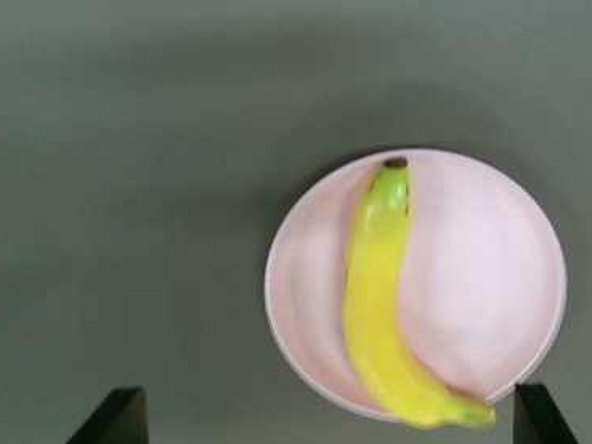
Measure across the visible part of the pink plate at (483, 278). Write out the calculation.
Physical size ≈ 20.1 cm
Opposite edges: (266, 310), (561, 251)
Size in pixels = √((561 − 266)² + (310 − 251)²) = 301 px
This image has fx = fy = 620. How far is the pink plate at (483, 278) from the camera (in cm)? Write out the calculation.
Depth = focal length × physical size / size in pixels = 620 × 20.1 / 301 = 41.4 cm
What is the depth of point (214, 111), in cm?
40.2
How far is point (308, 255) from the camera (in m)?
0.422
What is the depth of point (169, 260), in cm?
43.4
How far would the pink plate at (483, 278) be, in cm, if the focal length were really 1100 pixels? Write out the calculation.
Depth = focal length × physical size / size in pixels = 1100 × 20.1 / 301 = 73.5 cm
